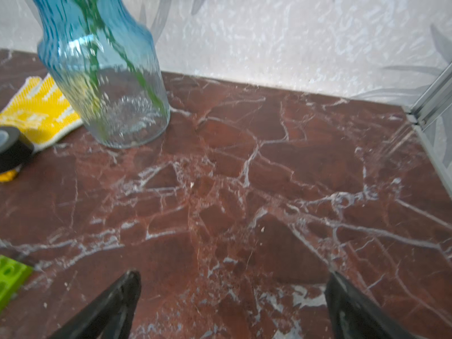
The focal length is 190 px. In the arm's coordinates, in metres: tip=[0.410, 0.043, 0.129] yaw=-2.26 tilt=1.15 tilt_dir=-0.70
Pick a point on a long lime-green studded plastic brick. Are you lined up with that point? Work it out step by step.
Long lime-green studded plastic brick: pixel (15, 272)
Where the gripper would land if it went straight down: (230, 305)
Error right in the image ≈ -0.201 m
Error up in the image ≈ 0.021 m
Image right, in the arm's axes = (cos(yaw), sin(yaw)) = (cos(-2.26), sin(-2.26)) = (-0.636, -0.772)
Image up, in the arm's axes = (-sin(yaw), cos(yaw)) = (0.772, -0.636)
Move = error right * image right + error up * image up = -0.201 * (-0.636, -0.772) + 0.021 * (0.772, -0.636) = (0.144, 0.142) m
New position = tip + move = (0.410, 0.043) + (0.144, 0.142) = (0.554, 0.185) m
Distance to move = sqrt(0.144^2 + 0.142^2) = 0.202 m
Lined up (within 0.02 m)? 0.202 >= 0.02, so no
